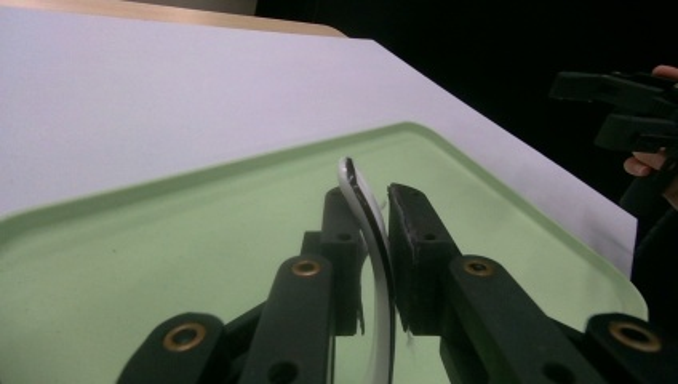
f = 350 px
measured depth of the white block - not visible
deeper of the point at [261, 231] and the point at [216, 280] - the point at [261, 231]
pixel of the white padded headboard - not in this picture
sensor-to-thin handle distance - 86 millimeters
